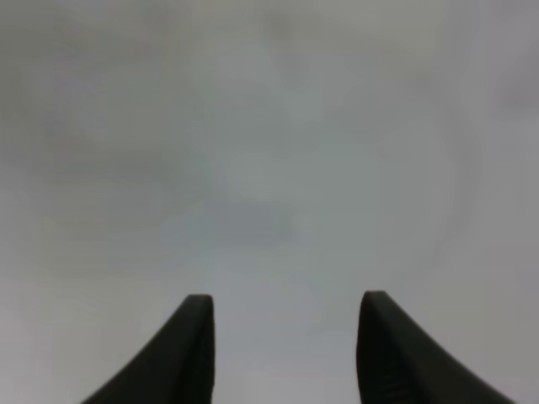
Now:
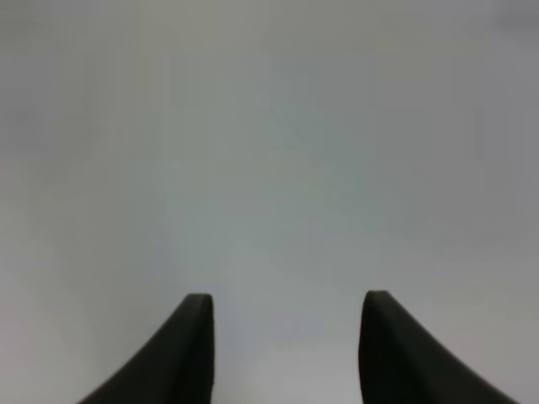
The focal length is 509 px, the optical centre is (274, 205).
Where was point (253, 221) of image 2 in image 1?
out of view
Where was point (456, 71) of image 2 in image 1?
[507, 181]
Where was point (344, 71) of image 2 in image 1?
[319, 210]
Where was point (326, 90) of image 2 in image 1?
[299, 242]
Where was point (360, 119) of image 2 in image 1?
[361, 274]
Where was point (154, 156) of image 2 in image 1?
[97, 359]
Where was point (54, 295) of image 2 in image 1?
out of view
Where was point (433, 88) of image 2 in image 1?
[470, 213]
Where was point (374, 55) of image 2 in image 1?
[361, 181]
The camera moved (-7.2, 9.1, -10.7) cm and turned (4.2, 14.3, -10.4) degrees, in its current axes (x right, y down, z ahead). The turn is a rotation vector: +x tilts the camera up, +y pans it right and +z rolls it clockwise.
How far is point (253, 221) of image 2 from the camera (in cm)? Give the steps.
In image 1: out of view, so can't triangulate
Estimated depth ~ 30.4 cm
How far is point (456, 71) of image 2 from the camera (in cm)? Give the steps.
In image 1: (507, 181)
Lens distortion: small
Without the rotation = (507, 181) rotated by (-4.2, -14.3, 10.4) degrees = (365, 247)
Shift in y = 247 - 71 = 176 px
Pixels from centre = 247 - 205 = 42 px
Depth = (focal length * move down - pixels from centre * move ahead) / shift = (509 * 9.1 - 42 * (-10.7)) / 176 = (4631.9 - (-449.4)) / 176 = 5081.3 / 176 = 28.9 cm
